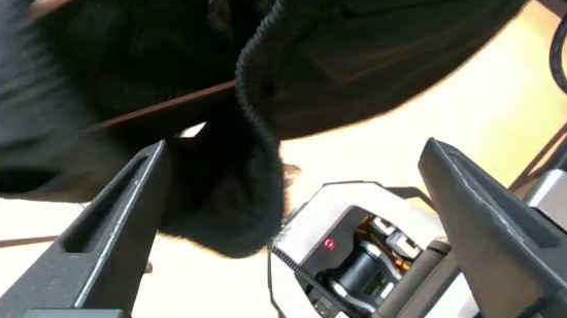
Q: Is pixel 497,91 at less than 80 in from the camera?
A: Yes.
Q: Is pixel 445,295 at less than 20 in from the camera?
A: Yes.
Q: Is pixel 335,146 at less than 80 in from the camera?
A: Yes.
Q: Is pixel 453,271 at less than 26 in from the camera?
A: Yes.
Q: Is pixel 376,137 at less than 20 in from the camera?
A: No.
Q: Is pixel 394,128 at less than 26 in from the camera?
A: No.
